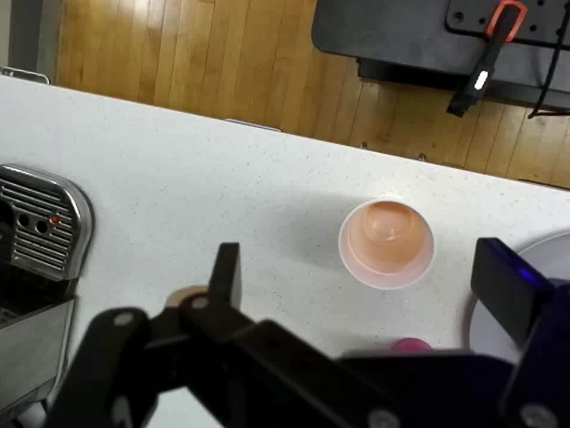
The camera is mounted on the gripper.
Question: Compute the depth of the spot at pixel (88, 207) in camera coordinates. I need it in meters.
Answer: About 0.610 meters from the camera.

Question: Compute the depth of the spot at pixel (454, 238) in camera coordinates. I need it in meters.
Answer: About 0.518 meters from the camera.

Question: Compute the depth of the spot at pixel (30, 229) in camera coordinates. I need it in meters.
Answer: About 0.614 meters from the camera.

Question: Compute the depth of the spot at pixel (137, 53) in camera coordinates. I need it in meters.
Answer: About 1.510 meters from the camera.

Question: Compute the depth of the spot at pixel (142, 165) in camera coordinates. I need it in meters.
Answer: About 0.603 meters from the camera.

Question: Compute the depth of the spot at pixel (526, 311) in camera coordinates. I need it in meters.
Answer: About 0.126 meters from the camera.

